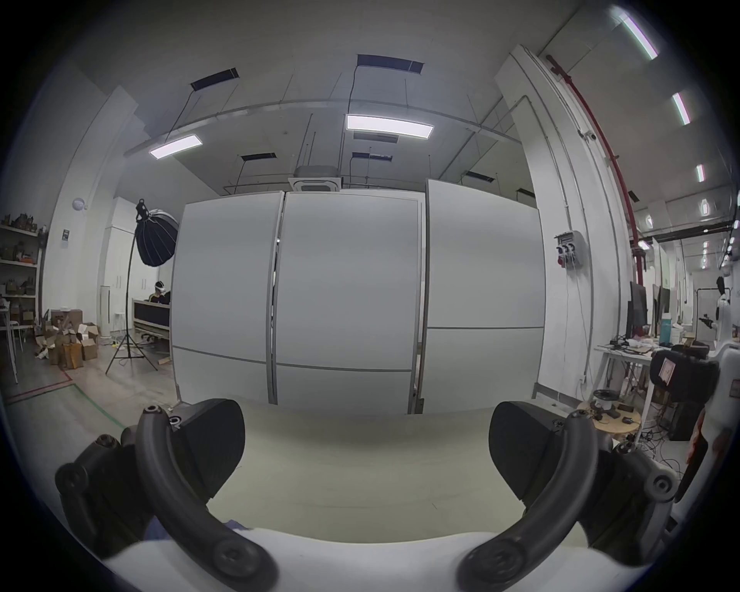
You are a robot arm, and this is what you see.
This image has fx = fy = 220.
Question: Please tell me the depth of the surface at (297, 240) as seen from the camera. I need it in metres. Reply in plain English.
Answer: The depth of the surface at (297, 240) is 1.41 m.

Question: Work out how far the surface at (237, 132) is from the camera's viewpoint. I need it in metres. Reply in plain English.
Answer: The surface at (237, 132) appears at a camera distance of 4.20 m.

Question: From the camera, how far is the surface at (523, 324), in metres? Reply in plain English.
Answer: The distance between the camera and the surface at (523, 324) comes out to 1.53 m.

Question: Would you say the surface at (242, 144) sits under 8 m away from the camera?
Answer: yep

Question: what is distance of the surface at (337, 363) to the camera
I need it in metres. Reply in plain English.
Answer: The camera sees the surface at (337, 363) at a depth of 1.41 m.

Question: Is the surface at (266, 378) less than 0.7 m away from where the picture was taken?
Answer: nope

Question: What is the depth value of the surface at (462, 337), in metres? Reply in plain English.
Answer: From where the picture was taken, the surface at (462, 337) is about 1.46 m away.

